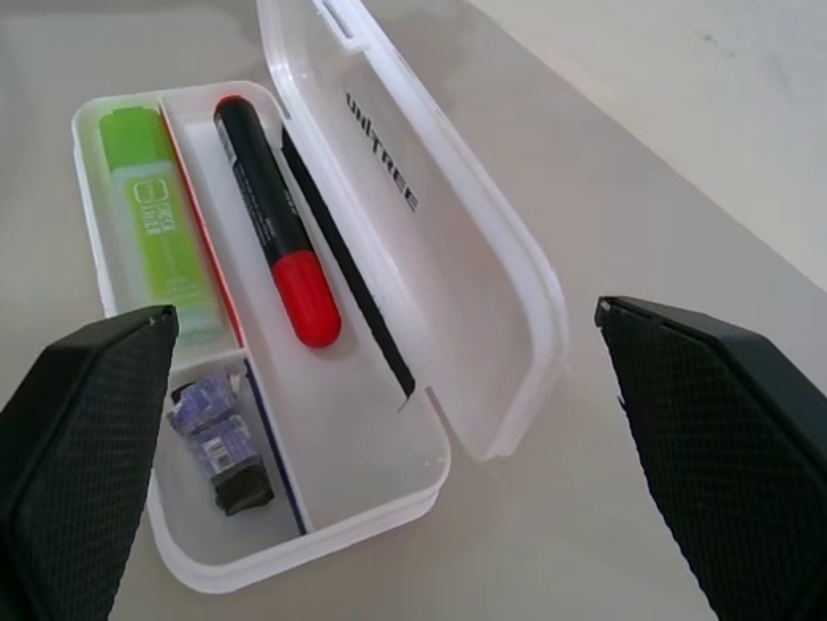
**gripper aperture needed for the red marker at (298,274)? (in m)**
roughly 0.016 meters

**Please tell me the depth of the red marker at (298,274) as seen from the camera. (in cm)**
roughly 23.3 centimeters

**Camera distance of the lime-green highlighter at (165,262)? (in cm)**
roughly 20.3 centimeters

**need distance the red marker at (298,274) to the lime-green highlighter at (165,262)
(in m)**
roughly 0.051 meters

